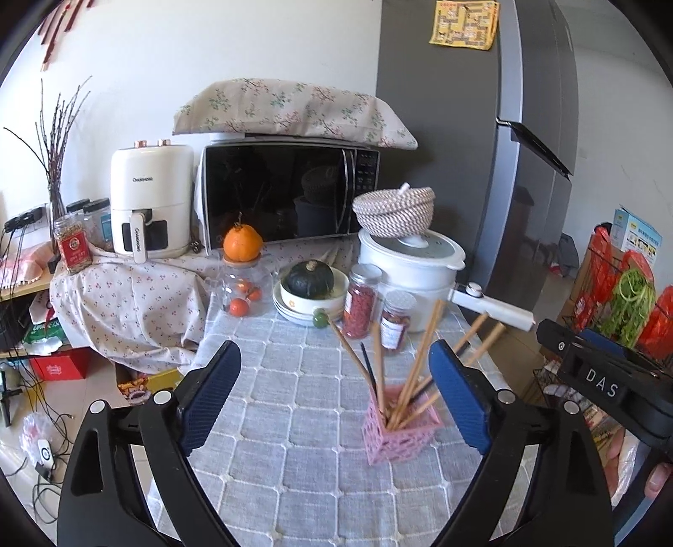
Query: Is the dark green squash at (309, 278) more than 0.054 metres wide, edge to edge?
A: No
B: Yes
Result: B
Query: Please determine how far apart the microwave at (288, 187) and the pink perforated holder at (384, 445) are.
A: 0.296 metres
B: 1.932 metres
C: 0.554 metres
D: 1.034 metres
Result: C
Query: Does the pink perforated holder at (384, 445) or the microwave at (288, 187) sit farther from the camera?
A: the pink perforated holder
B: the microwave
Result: B
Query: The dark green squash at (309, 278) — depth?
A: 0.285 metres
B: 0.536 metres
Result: B
